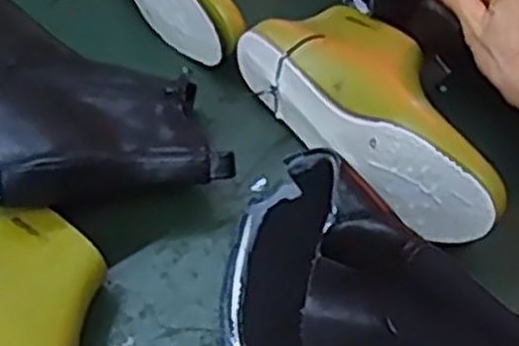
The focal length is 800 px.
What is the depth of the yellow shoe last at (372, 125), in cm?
58.5
